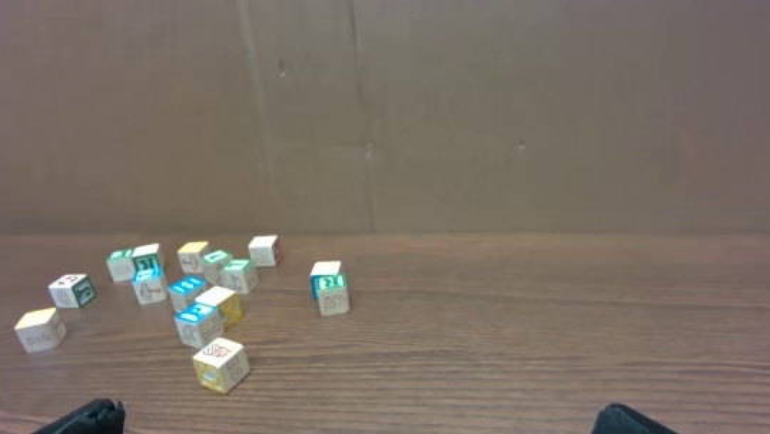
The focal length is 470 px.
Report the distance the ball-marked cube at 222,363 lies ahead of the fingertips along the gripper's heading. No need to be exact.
roughly 23 cm
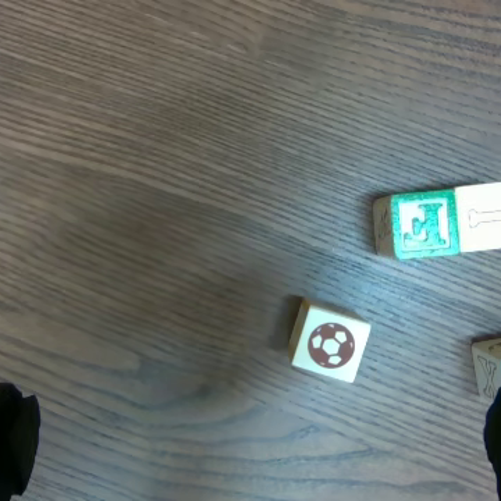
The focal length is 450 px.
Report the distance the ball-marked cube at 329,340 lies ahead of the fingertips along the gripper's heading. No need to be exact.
roughly 10 cm
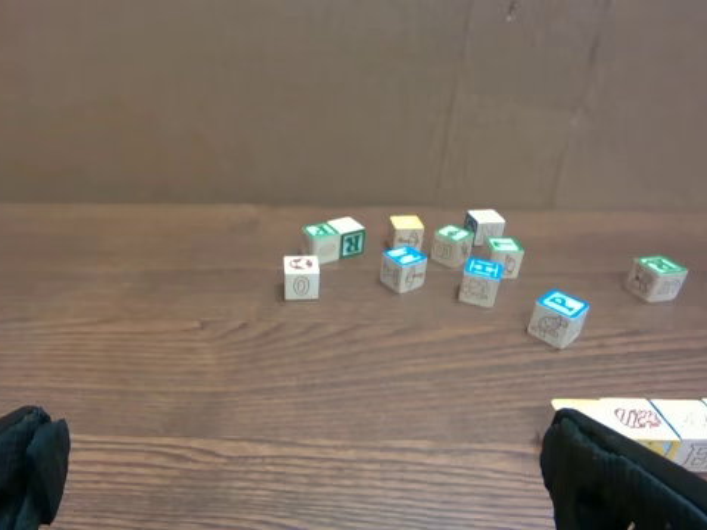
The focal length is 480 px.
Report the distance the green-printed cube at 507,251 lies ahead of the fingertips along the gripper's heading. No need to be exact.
roughly 34 cm
